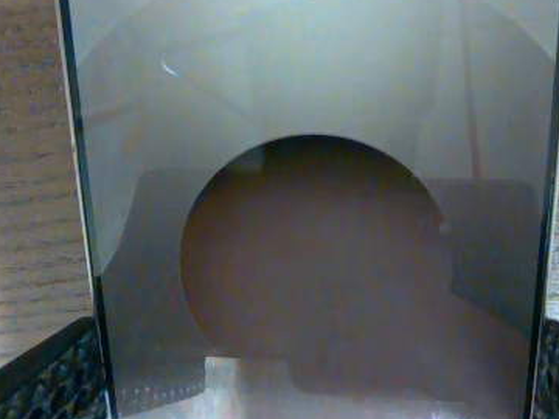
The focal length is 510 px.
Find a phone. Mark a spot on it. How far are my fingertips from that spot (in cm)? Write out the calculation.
Where the fingertips would meet: at (314, 350), depth ≈ 9.5 cm
Phone: at (317, 83), depth ≈ 8.0 cm
Ahead = object depth - fingertip depth = 8.0 - 9.5 = -1.5 cm
Right of the fingertips ≈ 0.1 cm
Down from the fingertips ≈ -4.8 cm
Distance = sqrt(ahead^2 + right^2 + down^2) = sqrt((-1.5)^2 + 0.1^2 + (-4.8)^2) = 5.0 cm
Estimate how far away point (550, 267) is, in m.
0.10
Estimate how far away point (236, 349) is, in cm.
9.2
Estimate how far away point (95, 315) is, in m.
0.09
